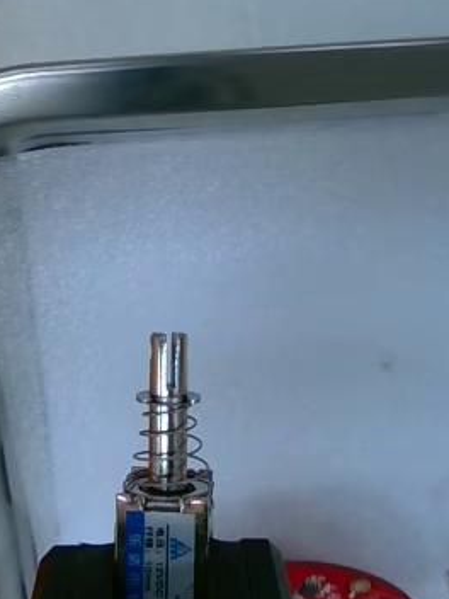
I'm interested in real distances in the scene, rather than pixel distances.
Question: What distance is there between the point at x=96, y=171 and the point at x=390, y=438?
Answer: About 11.7 cm

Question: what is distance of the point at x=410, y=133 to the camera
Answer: About 17.6 cm

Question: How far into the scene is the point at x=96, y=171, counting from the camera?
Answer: About 16.6 cm

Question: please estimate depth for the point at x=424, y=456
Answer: About 21.2 cm

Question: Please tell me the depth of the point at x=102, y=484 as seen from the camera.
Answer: About 19.7 cm

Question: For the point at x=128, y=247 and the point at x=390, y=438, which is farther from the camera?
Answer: The point at x=390, y=438

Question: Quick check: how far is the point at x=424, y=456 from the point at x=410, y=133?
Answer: About 9.8 cm

